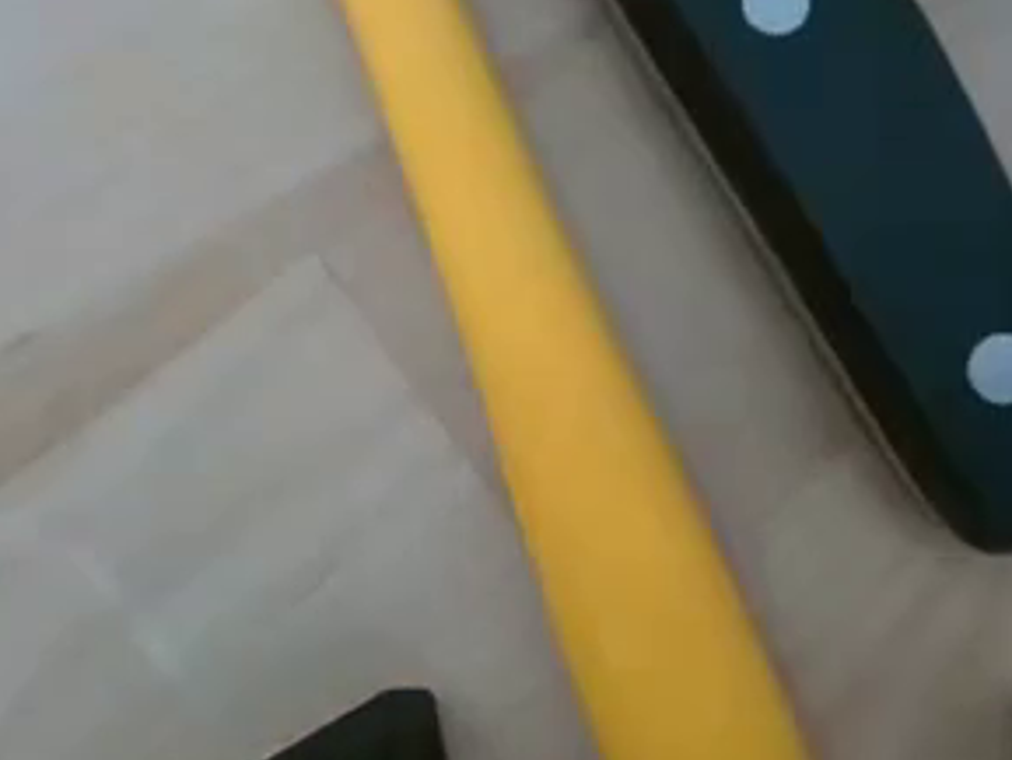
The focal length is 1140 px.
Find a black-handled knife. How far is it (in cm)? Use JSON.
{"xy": [859, 183], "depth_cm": 8.9}
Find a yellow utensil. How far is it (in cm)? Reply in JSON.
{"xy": [583, 499], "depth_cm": 9.0}
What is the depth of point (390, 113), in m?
0.092
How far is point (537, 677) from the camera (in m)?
0.099
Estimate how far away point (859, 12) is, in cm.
8.9
